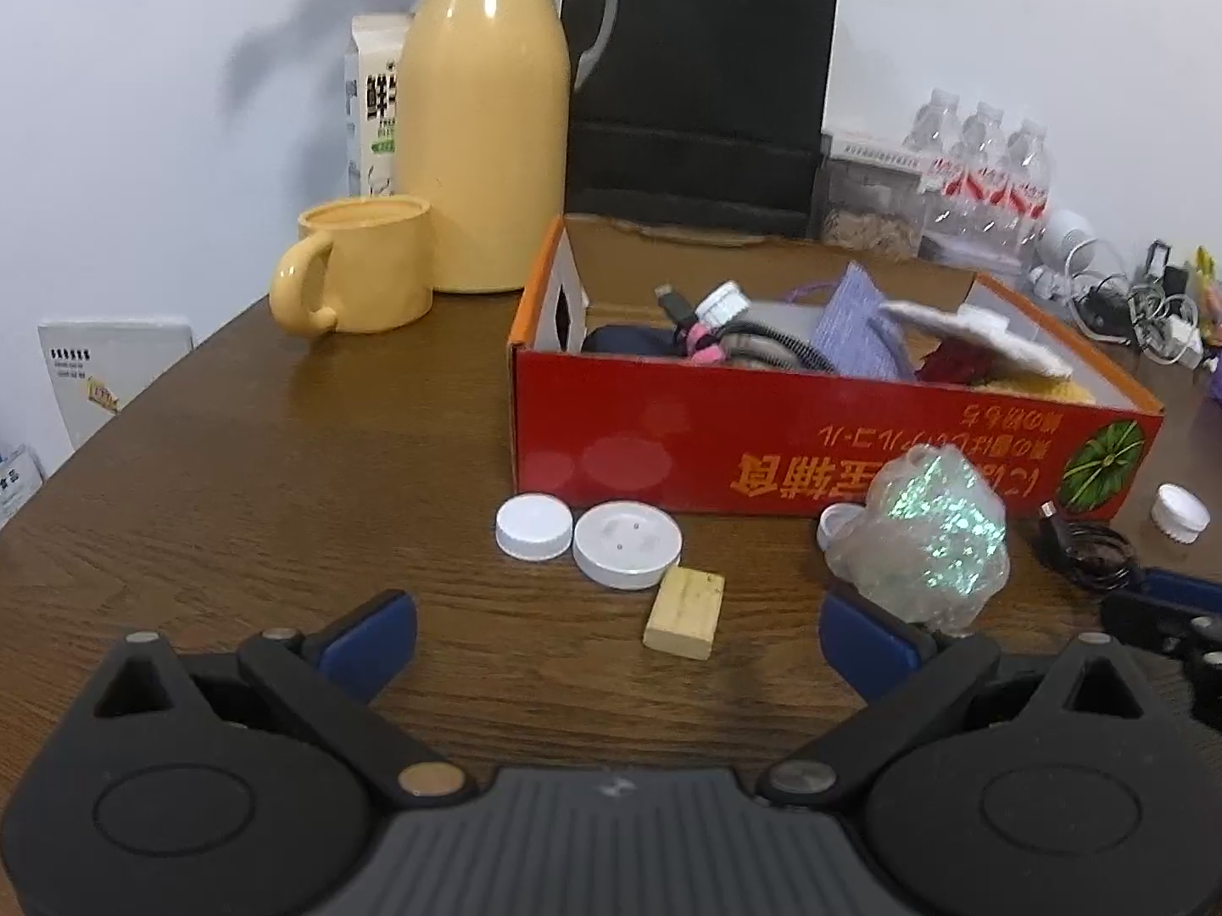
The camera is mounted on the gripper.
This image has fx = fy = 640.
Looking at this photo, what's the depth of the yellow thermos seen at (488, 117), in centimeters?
Approximately 40.6 cm

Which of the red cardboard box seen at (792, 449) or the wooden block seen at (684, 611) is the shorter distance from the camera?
The wooden block

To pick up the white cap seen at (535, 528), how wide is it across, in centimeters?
Approximately 3.0 cm

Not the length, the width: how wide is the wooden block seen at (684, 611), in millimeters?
Approximately 22 mm

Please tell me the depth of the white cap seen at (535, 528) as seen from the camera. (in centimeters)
Approximately 23.4 cm

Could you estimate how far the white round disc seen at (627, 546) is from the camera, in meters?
Approximately 0.229 m

